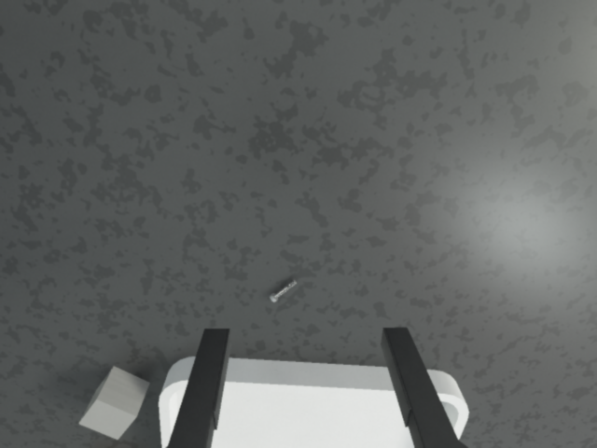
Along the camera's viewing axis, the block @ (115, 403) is 11.1 in out.
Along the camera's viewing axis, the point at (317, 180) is 9.4 in out.
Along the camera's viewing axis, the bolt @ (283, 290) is 10.6 in out.
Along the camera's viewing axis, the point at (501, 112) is 8.8 in out.
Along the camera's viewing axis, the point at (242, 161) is 9.2 in out.
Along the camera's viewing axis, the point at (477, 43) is 8.2 in out.
